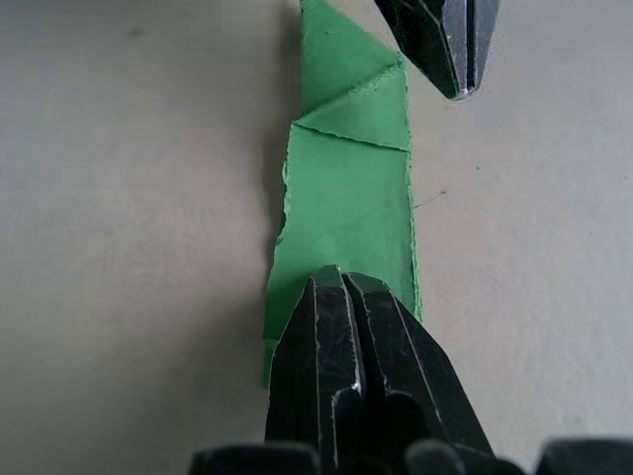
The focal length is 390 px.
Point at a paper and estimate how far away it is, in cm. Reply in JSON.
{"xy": [348, 205], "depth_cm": 11.6}
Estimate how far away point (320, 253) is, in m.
0.109
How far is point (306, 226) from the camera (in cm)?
11.2
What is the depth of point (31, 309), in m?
0.095
